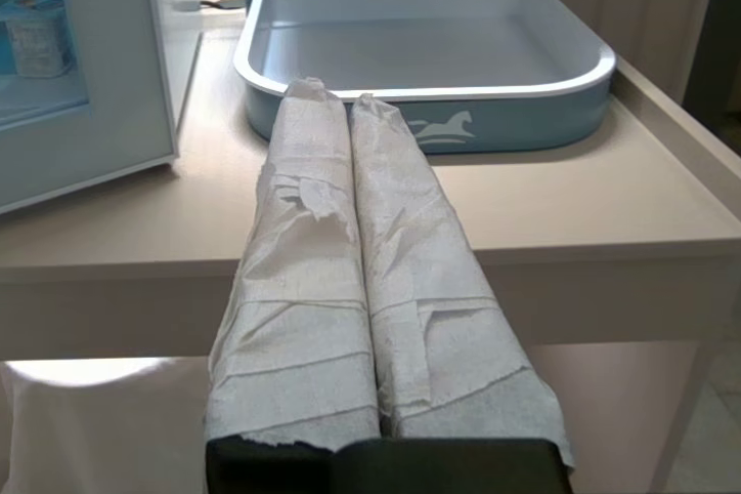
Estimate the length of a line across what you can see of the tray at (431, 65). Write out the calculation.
Actual size ~ 33.0 cm
Endpoints: (238, 72), (615, 60)
Apparent size = sqrt((615 - 238)**2 + (72 - 60)**2) = 377 px
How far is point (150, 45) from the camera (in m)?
0.496
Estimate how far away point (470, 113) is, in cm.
54.2
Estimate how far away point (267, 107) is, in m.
0.578
